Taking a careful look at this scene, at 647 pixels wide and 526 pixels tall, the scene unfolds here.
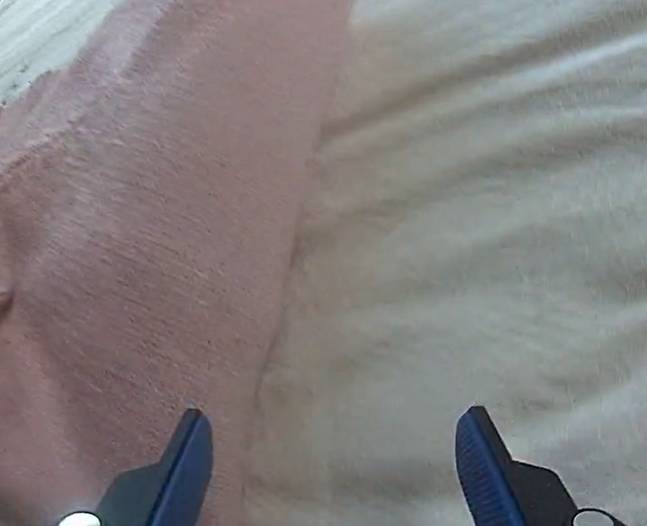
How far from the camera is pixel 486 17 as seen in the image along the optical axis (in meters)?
0.19

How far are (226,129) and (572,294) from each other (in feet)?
0.39

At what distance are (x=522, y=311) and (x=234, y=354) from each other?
0.09 metres

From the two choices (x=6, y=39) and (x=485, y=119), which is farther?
(x=6, y=39)

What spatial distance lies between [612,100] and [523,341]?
8.3cm

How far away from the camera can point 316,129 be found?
20.1cm

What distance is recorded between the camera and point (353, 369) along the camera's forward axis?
183mm

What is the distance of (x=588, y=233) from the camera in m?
0.15

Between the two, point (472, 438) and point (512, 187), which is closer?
point (472, 438)

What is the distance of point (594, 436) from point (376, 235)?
0.10m

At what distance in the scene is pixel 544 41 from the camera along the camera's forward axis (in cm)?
17.4

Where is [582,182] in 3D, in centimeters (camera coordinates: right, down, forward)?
(7.9, -2.5, 15.4)

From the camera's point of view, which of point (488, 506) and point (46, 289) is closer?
point (488, 506)

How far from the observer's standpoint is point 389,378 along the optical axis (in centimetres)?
17.4

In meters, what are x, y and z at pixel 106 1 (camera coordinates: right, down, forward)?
(-0.180, -0.217, 0.394)

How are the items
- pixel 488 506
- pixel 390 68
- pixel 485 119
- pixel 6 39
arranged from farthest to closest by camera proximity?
pixel 6 39 > pixel 390 68 > pixel 485 119 > pixel 488 506

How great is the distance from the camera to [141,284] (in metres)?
0.16

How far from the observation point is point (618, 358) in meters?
0.13

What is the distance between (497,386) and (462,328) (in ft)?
0.07

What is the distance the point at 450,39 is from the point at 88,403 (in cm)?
18.7

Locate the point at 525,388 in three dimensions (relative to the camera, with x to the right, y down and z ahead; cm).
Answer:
(5.7, 3.5, 14.5)

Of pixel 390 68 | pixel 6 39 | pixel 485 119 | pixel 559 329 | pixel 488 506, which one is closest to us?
pixel 488 506

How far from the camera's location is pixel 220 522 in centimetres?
15.9
